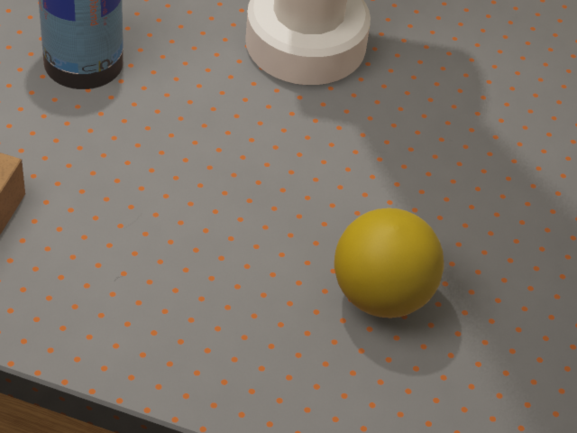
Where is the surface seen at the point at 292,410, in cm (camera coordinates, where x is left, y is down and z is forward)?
(-0.2, 11.3, 81.3)

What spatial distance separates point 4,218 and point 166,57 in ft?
0.617

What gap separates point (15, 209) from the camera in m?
0.894

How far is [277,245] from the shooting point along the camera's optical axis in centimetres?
89.2

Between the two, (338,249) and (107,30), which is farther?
(107,30)

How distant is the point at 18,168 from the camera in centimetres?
87.6

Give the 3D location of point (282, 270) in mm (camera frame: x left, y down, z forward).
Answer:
(4, 34, 879)

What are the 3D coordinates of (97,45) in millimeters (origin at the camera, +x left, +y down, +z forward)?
(129, -116, 942)

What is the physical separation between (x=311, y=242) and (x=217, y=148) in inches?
3.95

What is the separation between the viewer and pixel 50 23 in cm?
93.1

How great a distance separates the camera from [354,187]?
92.9 cm

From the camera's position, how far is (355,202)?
921mm

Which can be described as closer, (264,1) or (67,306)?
(67,306)

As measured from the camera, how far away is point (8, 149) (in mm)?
928

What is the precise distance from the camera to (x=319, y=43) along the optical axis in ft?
3.169

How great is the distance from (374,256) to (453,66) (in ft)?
0.812

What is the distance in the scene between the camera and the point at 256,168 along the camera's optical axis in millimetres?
934

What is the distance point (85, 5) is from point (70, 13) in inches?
0.48

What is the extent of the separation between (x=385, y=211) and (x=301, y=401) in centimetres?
12.4

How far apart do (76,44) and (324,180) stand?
0.625 ft
